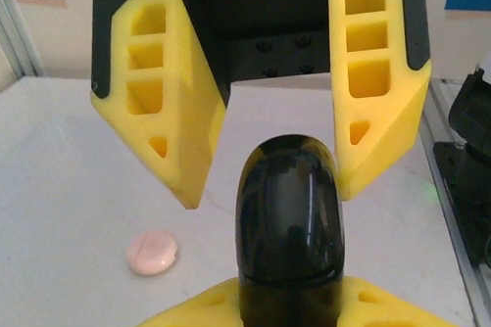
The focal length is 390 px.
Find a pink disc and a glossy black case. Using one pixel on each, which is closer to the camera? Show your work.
Pink disc: pixel (154, 253), depth ≈ 37.4 cm
Glossy black case: pixel (290, 239), depth ≈ 6.8 cm
Depths: 6.8 < 37.4
Closer to the camera: glossy black case
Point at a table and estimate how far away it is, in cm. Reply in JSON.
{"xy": [52, 170], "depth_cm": 50.2}
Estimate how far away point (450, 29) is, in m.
0.651
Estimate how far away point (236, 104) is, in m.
0.635
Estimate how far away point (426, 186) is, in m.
0.478
